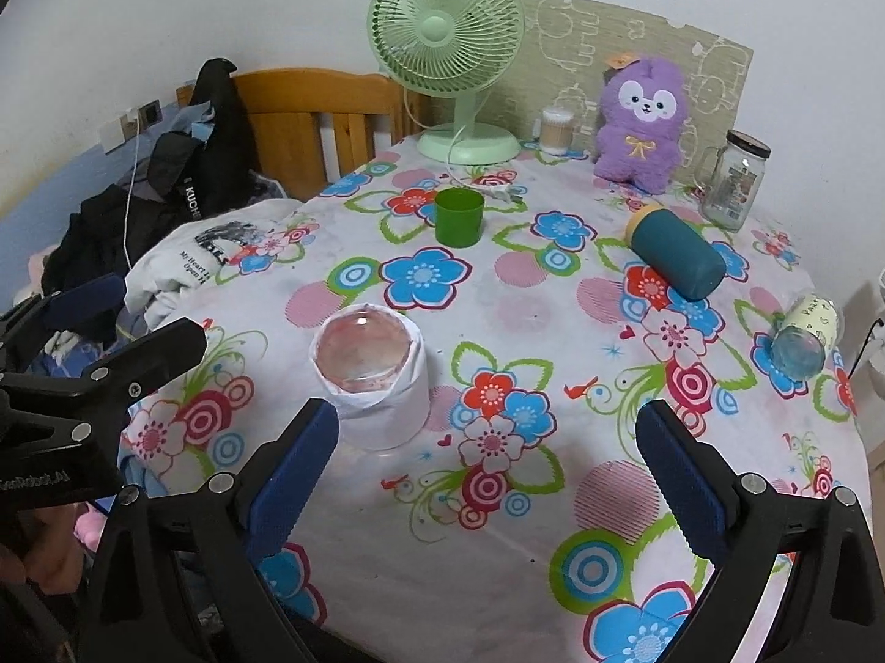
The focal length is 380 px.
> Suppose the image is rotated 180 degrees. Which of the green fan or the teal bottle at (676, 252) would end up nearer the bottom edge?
the green fan
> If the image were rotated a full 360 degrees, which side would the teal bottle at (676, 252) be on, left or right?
right
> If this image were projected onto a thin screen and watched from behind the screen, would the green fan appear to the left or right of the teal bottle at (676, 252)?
right
